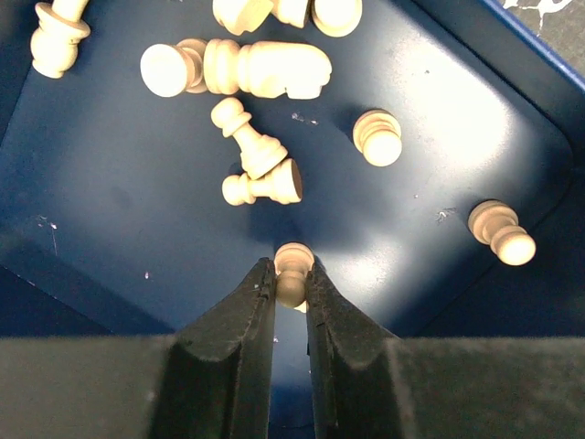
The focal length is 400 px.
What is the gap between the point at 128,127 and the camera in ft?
0.483

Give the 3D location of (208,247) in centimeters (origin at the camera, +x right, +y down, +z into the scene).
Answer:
(-3.5, 1.2, 16.4)

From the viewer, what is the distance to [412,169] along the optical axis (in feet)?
0.469

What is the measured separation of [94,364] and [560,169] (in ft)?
0.509

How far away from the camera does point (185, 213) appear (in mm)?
159

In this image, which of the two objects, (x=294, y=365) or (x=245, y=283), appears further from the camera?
(x=294, y=365)

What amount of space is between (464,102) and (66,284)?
18.1cm

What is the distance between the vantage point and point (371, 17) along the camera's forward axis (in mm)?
125

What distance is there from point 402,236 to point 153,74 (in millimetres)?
104

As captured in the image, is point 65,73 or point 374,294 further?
point 374,294

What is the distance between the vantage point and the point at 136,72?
139mm

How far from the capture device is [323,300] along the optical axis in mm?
101

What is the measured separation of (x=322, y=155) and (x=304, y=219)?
2.6 centimetres

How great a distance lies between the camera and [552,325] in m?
0.113

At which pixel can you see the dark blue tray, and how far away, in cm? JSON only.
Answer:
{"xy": [501, 137], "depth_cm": 13.5}

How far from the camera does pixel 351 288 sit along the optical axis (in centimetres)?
16.5

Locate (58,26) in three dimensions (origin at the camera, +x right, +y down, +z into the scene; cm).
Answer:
(-7.2, -6.0, 12.2)

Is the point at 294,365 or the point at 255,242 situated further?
the point at 294,365

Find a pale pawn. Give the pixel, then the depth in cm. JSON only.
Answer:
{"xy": [293, 265], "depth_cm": 14.7}
